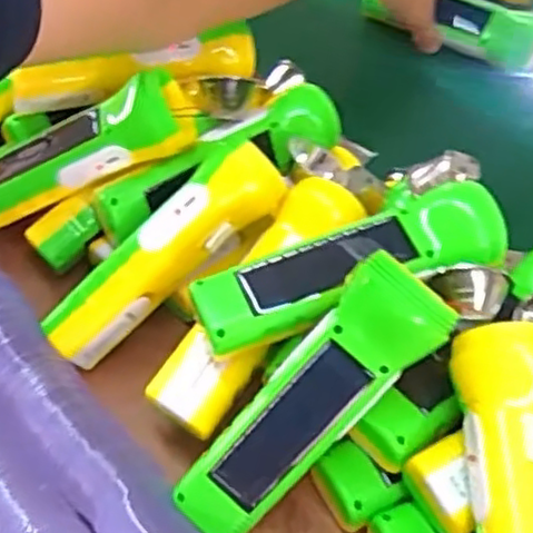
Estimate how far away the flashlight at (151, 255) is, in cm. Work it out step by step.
Opposite edges: (53, 346), (270, 161)
True size ≈ 16.7 cm
Size in the image = √((270 − 53)² + (346 − 161)²) = 285 px
Focal length ≈ 760 px
Depth = focal length × true size ÷ size in the image = 760 × 16.7 ÷ 285 = 44.5 cm
